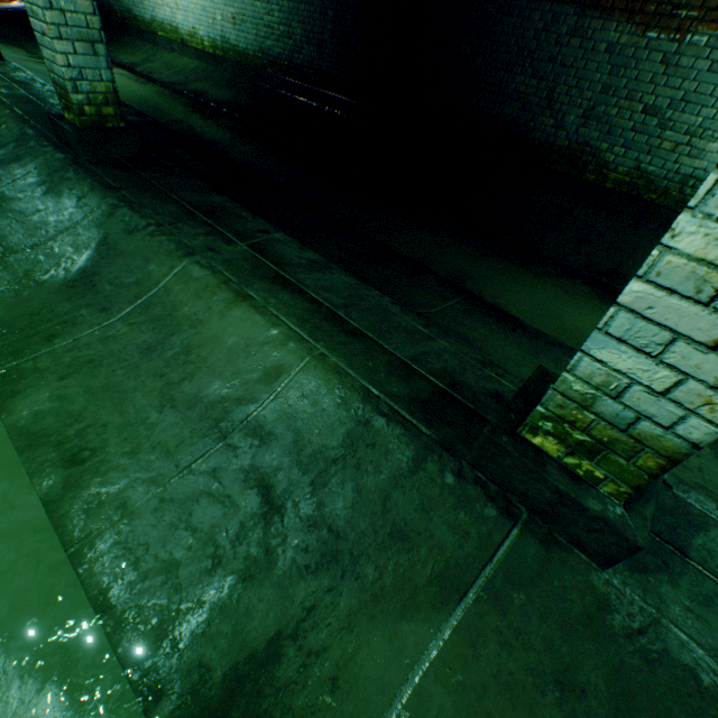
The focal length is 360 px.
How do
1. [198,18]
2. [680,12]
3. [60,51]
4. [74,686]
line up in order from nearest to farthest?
[74,686] < [60,51] < [680,12] < [198,18]

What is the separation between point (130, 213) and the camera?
286 centimetres

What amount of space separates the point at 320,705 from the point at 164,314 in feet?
7.05

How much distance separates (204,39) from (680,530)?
12.6 meters

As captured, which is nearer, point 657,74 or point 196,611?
point 196,611

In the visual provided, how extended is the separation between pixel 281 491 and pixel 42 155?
4311 mm

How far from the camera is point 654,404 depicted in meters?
1.09

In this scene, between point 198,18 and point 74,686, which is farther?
point 198,18

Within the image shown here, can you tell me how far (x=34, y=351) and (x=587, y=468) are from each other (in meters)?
2.93

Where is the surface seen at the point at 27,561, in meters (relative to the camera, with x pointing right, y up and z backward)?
(-1.40, -0.85, -1.51)

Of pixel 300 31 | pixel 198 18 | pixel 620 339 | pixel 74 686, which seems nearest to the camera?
pixel 620 339

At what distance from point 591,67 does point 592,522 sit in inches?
223

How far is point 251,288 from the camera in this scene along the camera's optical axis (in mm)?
2346

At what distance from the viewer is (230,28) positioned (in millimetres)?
8250

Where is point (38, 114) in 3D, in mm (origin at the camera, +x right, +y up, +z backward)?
(-3799, 2894, -4258)

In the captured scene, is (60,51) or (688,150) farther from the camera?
(688,150)

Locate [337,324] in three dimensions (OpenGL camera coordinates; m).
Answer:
(-0.13, 0.21, -2.21)

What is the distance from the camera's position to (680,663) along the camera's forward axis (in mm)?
1182

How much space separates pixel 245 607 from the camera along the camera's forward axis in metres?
1.39

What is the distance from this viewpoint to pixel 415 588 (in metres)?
1.41

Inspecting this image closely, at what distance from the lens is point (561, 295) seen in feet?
13.0

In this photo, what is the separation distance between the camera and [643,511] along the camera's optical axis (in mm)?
1304

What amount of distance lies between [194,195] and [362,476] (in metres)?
3.00
